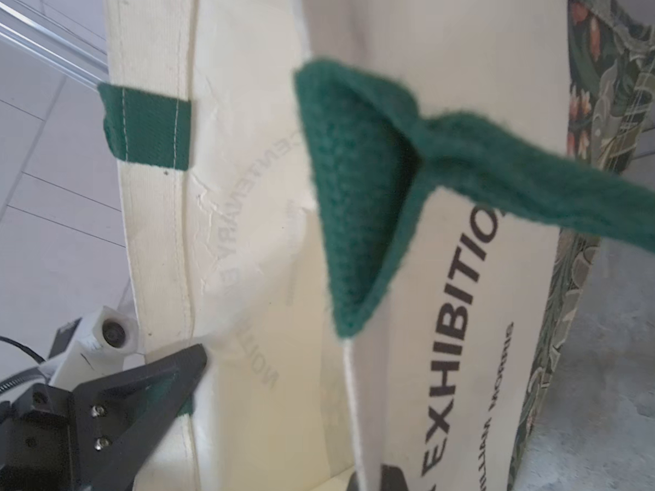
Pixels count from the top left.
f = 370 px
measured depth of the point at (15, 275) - 0.48 m
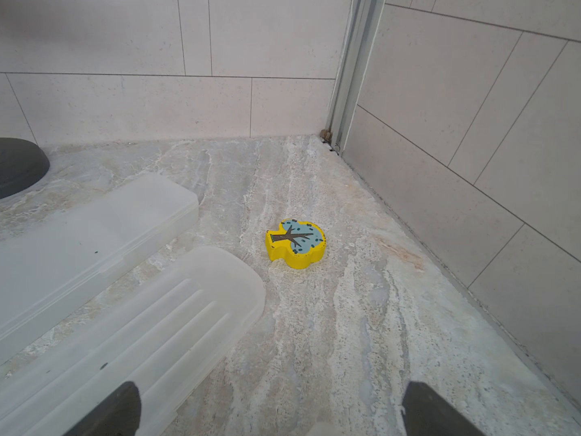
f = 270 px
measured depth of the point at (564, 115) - 0.22 m
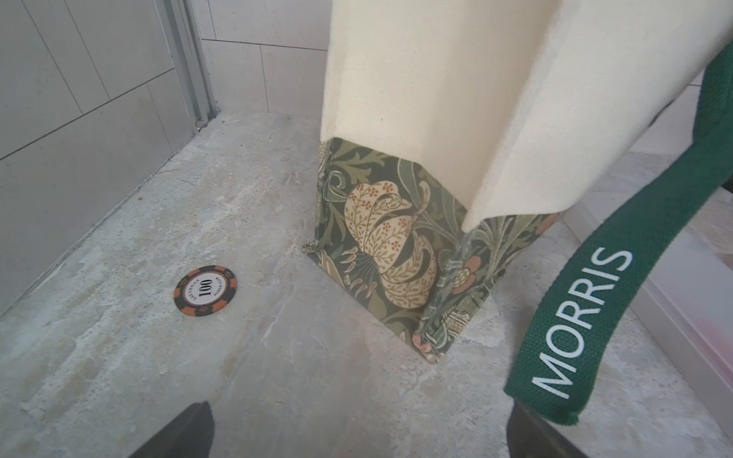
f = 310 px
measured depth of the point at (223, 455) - 0.14 m
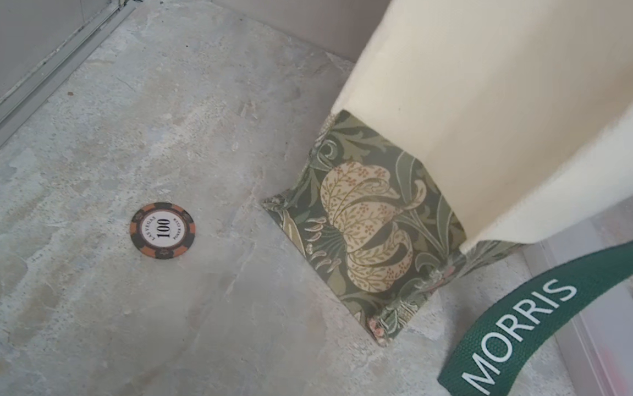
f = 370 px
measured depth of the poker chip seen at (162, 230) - 0.22 m
